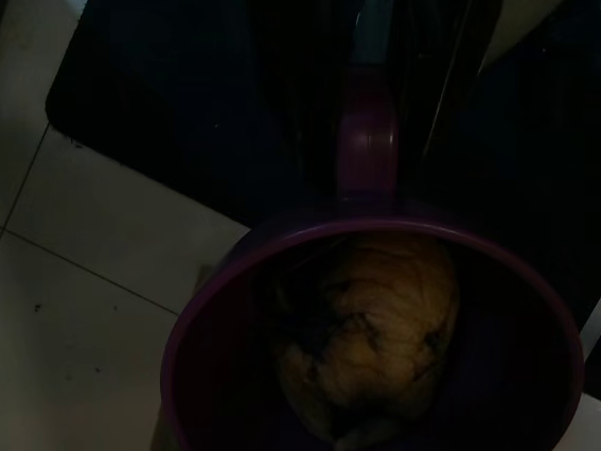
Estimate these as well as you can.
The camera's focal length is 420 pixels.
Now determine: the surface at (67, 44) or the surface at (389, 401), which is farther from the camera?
The surface at (67, 44)
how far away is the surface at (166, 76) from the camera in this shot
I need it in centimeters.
About 57.4 cm
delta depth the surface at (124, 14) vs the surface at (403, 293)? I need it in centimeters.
About 46.2 cm
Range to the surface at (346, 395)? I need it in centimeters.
About 11.3 cm
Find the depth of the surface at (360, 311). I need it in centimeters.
About 10.7 cm
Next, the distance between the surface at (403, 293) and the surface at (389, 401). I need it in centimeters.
About 3.2 cm
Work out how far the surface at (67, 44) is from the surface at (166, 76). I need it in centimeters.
About 13.6 cm
